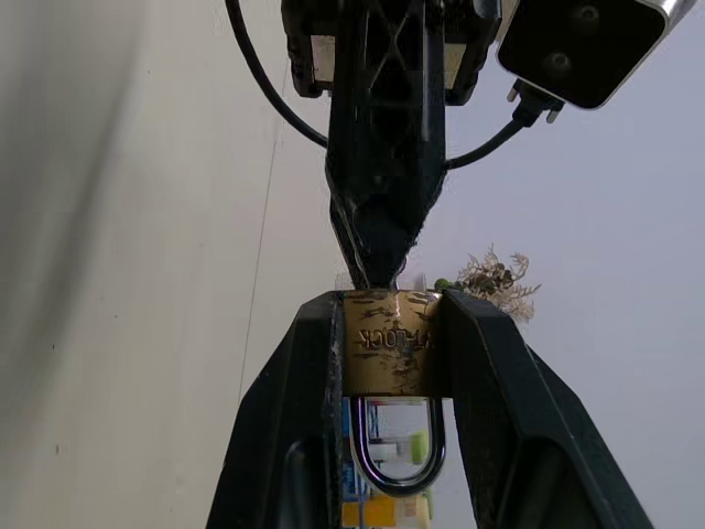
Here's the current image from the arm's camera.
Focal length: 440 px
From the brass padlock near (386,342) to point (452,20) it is 8.6 cm.
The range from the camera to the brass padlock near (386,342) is 9.0 cm.
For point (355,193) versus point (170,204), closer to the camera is point (355,193).
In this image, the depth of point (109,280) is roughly 22.4 cm.
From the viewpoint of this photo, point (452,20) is 11.2 cm away.
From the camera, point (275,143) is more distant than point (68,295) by 28.3 cm.
